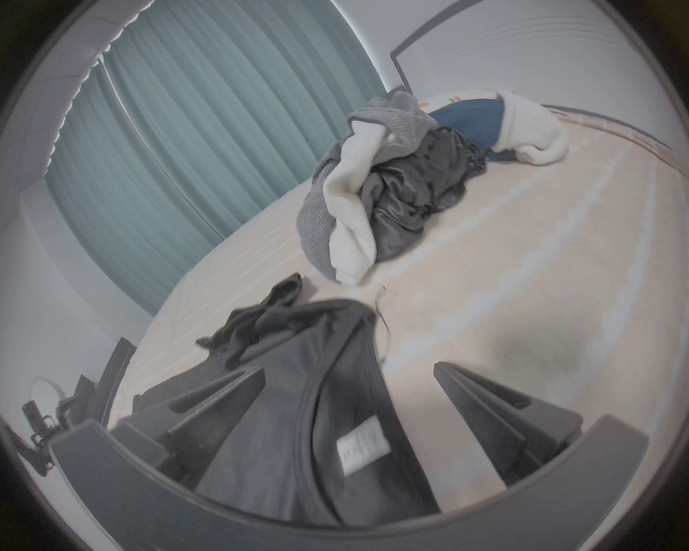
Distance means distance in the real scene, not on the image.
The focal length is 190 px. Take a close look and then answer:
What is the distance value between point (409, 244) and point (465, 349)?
108mm

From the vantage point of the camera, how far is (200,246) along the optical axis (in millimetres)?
1394

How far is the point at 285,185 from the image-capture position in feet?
4.244

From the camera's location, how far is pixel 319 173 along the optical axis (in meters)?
0.231

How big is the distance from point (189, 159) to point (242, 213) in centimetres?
60.6

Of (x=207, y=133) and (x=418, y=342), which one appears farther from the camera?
(x=207, y=133)

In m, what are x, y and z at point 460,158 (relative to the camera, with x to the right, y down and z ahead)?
(0.153, -0.154, 0.194)

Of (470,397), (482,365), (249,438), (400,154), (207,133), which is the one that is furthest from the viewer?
(207,133)

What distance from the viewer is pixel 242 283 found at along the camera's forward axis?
341mm

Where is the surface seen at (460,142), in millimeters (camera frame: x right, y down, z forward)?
(161, -182, 195)

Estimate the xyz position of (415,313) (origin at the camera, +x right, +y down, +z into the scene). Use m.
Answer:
(0.053, 0.028, 0.131)

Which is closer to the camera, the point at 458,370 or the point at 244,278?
the point at 458,370

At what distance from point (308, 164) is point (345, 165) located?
1.337 metres

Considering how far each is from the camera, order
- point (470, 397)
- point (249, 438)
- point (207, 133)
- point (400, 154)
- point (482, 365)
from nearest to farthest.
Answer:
point (470, 397)
point (482, 365)
point (249, 438)
point (400, 154)
point (207, 133)

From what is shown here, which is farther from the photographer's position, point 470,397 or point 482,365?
point 482,365

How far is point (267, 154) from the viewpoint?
1131mm

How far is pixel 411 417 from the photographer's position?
8.6 centimetres

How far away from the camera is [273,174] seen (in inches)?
48.10

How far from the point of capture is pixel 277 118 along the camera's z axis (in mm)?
999

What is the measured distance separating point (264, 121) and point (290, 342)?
4.855 feet

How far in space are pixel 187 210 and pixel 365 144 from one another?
171.2 cm

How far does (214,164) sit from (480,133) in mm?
1574

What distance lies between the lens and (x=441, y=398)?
3.35 inches
